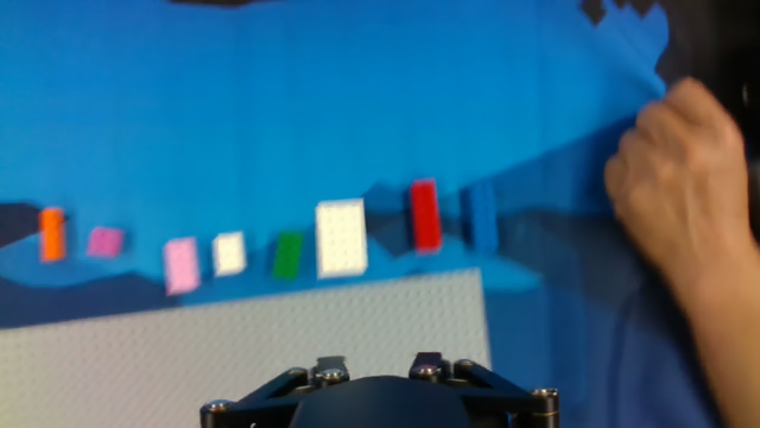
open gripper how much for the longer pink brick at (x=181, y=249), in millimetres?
21 mm
